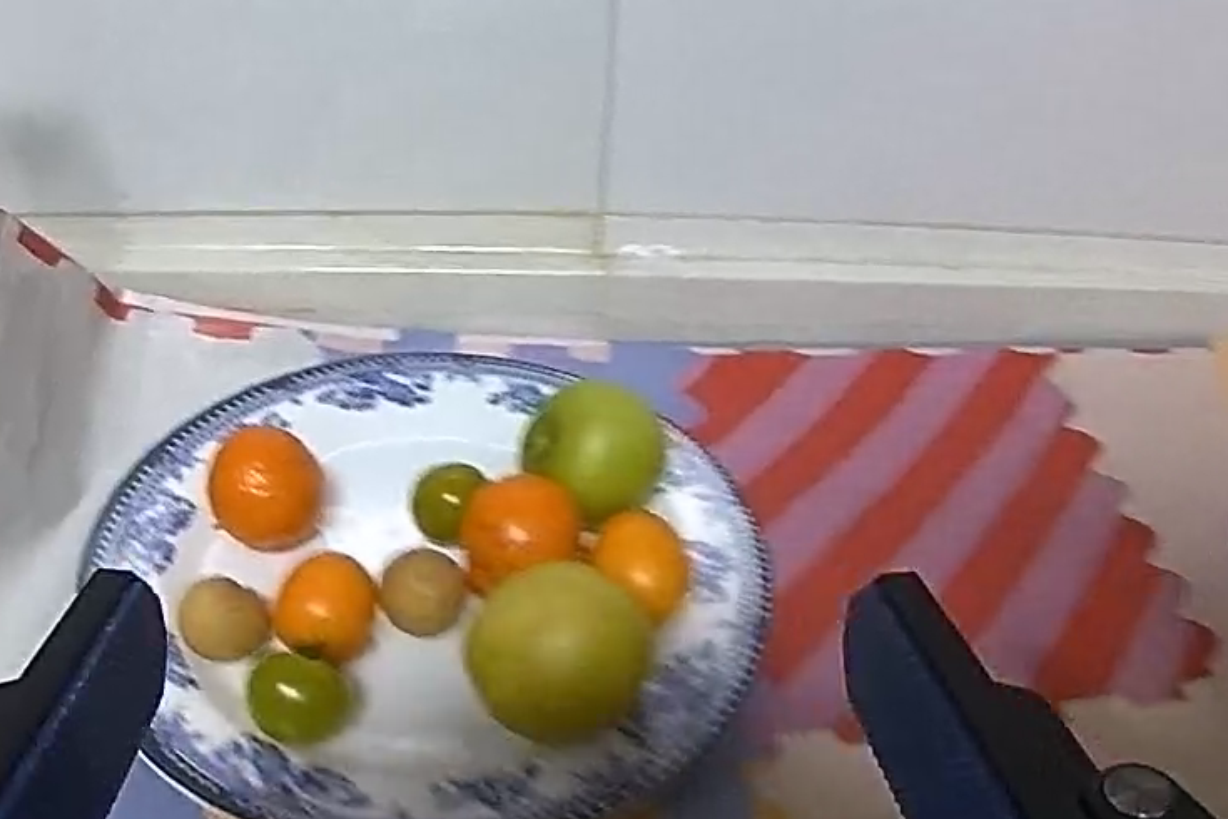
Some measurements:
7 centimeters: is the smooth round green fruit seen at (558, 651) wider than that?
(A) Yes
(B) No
B
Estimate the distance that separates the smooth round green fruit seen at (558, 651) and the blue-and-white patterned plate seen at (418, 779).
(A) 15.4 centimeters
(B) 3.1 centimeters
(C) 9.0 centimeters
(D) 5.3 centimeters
D
